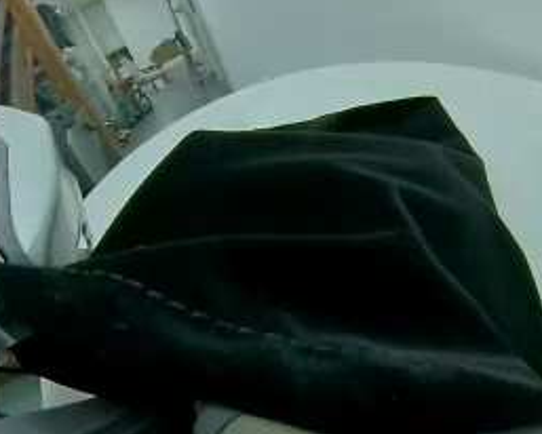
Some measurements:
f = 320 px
The surface at [165, 87] vs the surface at [289, 432]: how much deeper into the scene is the first? I need it in inches.
=> 145.3
The surface at [9, 100] vs the surface at [378, 85]: how much deeper into the scene is the first? I need it in inches.
=> 44.2
The surface at [43, 55] vs the surface at [384, 95]: how much deeper into the scene is the first? I need it in inches.
=> 66.5
If I'm looking through this camera, how far away is the surface at [517, 169]? I need it in inches.
=> 8.3
Could you work out the distance between the surface at [43, 55] and the surface at [378, 85]? I need it in inches.
=> 109.1
